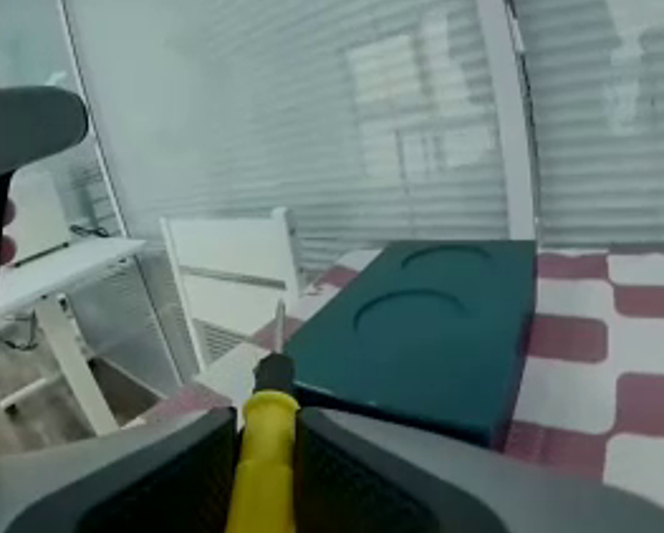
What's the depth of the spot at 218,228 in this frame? 24.6 inches
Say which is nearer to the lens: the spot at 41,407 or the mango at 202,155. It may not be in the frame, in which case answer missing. missing
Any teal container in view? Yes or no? yes
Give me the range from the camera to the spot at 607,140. 15.2 inches
